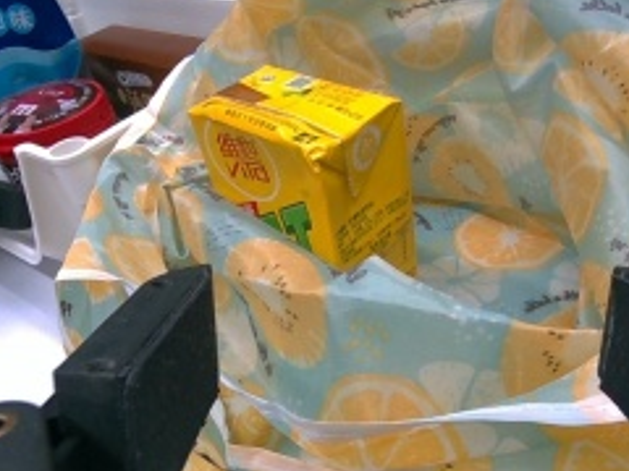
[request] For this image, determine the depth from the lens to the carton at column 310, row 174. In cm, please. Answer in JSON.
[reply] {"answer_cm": 17.3}
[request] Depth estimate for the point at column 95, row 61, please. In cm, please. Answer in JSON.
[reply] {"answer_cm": 43.5}
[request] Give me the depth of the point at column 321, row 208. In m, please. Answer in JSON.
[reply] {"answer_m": 0.178}
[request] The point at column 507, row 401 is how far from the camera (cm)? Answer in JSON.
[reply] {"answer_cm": 13.5}
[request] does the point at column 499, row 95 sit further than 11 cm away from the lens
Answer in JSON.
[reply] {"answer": true}
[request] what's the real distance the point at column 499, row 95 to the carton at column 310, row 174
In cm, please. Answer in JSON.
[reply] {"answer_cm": 11.5}
